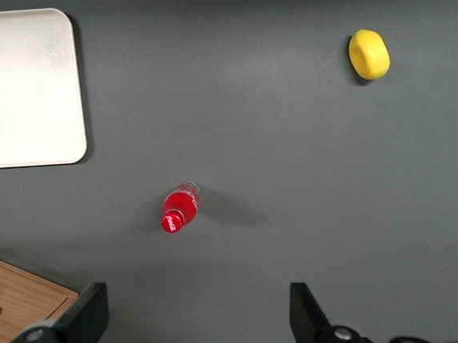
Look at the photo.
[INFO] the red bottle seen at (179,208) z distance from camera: 43.3 centimeters
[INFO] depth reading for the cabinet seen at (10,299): 53.5 centimeters
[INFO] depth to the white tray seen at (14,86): 55.3 centimeters
